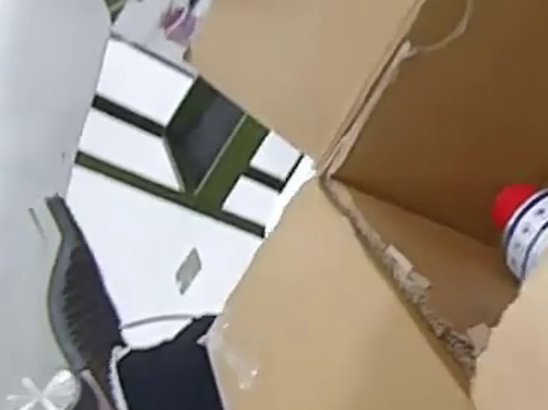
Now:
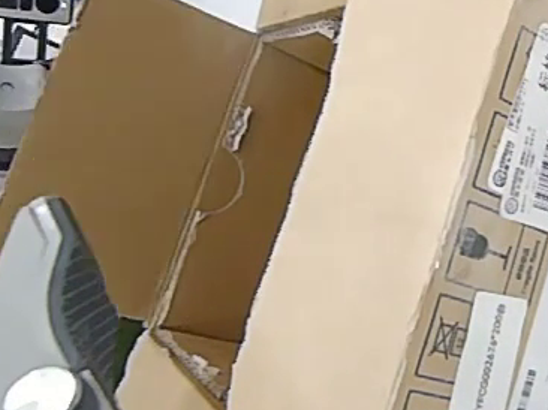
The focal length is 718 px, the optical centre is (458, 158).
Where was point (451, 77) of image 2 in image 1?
out of view
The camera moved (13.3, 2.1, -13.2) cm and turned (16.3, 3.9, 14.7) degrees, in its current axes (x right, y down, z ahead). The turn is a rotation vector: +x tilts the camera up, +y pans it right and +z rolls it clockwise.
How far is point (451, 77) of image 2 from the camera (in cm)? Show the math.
Match in image 1: out of view, so can't triangulate
Depth by eye ≈ 30.4 cm
